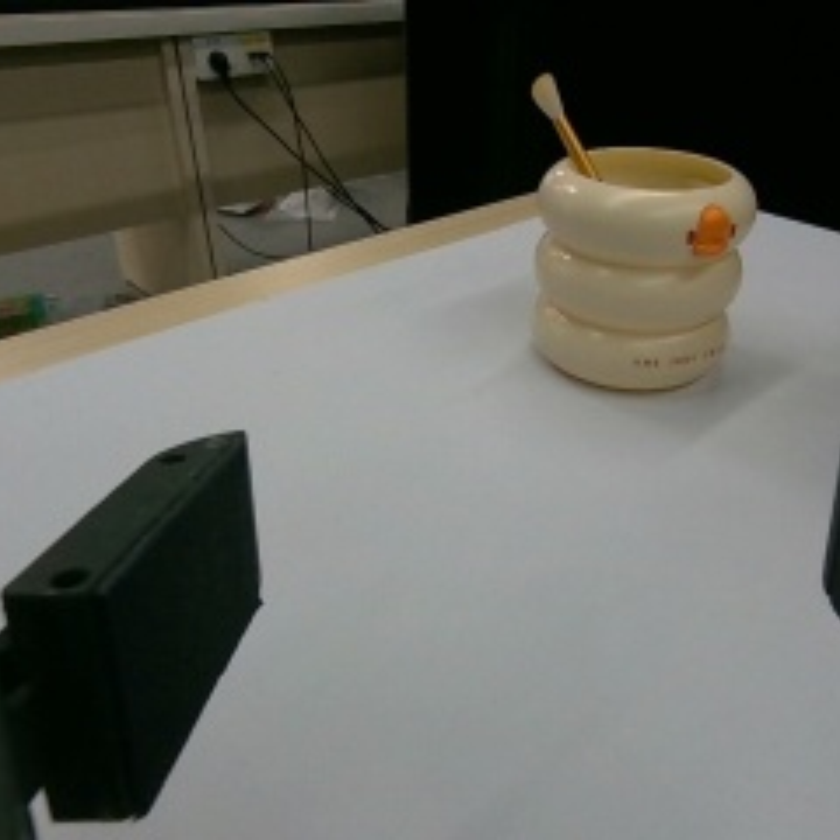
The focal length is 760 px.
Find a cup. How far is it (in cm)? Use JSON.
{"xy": [649, 225], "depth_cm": 32.8}
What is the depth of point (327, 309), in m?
0.455
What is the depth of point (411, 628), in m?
0.249
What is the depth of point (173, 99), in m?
1.515
